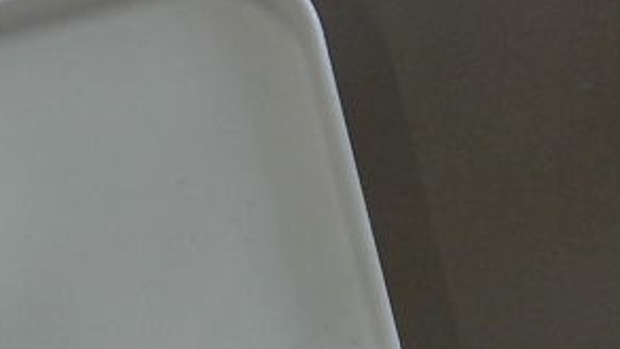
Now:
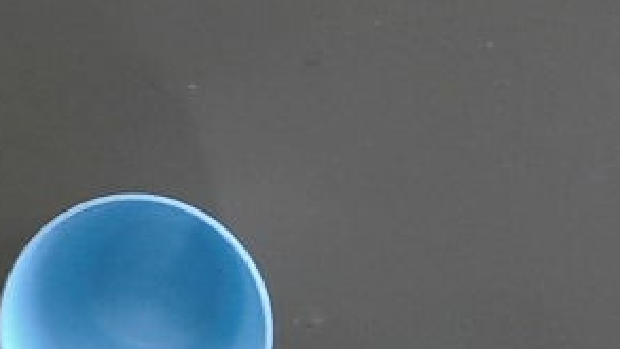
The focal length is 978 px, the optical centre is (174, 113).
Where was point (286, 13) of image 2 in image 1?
out of view
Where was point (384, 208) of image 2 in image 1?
out of view
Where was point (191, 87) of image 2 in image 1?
out of view
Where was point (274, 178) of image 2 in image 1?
out of view
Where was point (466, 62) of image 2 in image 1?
out of view
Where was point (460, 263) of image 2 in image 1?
out of view
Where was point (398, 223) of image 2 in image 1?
out of view
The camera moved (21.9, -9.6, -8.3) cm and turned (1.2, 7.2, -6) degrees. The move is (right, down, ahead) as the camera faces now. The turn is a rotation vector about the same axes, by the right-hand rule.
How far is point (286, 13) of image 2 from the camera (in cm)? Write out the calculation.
Match in image 1: out of view, so can't triangulate
Depth ≈ 35.5 cm
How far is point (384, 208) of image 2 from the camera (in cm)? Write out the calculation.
Match in image 1: out of view, so can't triangulate
Depth ≈ 35.2 cm
